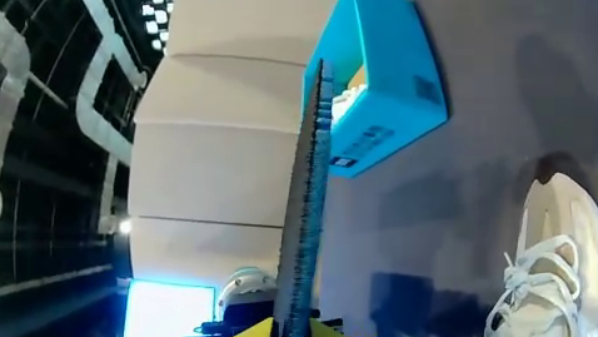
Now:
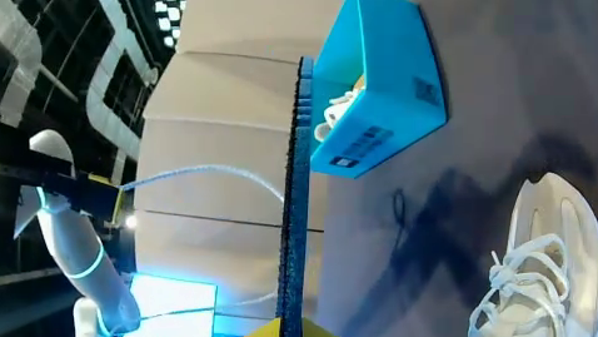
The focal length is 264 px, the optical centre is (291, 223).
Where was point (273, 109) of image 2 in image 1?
[266, 110]
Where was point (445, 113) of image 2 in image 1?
[447, 111]
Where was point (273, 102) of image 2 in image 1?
[265, 102]
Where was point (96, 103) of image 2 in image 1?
[86, 109]
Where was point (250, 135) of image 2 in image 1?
[243, 136]
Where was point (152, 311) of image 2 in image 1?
[150, 317]
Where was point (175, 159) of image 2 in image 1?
[168, 163]
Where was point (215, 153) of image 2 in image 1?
[208, 155]
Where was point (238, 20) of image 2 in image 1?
[227, 21]
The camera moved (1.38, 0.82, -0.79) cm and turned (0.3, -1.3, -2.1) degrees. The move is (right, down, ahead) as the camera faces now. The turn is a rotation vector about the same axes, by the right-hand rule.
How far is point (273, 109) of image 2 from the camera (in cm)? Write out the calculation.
Same point in image 1: (266, 110)
Lens distortion: too large to triangulate
Depth ≈ 175.9 cm
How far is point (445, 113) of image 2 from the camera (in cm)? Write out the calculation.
Same point in image 1: (447, 111)
Lens distortion: too large to triangulate
Depth ≈ 32.1 cm
